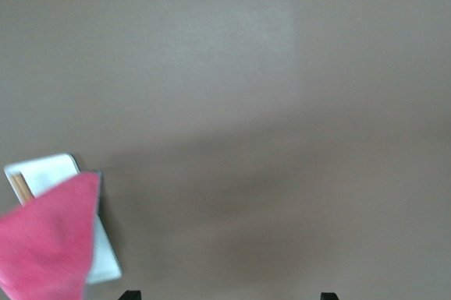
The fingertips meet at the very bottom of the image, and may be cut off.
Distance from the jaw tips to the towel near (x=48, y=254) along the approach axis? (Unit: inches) about 9.9 in
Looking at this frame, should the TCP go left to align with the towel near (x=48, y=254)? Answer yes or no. yes
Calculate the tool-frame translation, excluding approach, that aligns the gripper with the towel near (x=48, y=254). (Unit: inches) 10.8 in to the left / 2.4 in down
